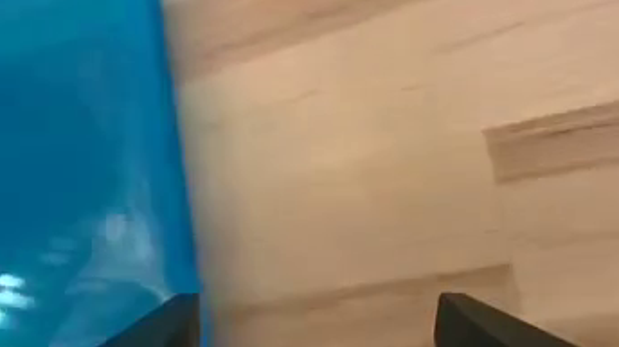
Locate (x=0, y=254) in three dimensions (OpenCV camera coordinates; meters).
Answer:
(-0.076, 0.020, 0.139)

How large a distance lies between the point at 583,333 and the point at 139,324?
3.65 inches

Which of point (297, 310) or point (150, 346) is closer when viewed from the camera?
point (150, 346)

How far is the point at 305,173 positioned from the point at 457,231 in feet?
0.117

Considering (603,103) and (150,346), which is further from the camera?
(603,103)

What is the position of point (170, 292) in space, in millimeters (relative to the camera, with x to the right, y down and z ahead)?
(-33, 28, 133)

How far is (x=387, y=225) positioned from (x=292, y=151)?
2.7 centimetres

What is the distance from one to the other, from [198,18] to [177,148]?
0.029 metres

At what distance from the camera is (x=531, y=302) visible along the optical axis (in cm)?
12.5

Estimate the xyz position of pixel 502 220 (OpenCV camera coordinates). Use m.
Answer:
(0.041, 0.010, 0.125)

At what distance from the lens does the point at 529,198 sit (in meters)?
0.124

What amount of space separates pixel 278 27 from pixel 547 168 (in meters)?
0.064

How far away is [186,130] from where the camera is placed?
13.7cm

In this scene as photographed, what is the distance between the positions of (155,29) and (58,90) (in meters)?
0.027

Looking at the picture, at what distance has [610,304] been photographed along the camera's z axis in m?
0.122

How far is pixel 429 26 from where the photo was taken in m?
0.125

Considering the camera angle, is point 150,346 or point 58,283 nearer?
point 150,346

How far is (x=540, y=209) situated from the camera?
124 millimetres

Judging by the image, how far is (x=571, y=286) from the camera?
12.4 centimetres

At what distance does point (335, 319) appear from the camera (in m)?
0.134

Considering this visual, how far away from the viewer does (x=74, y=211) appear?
5.30 inches
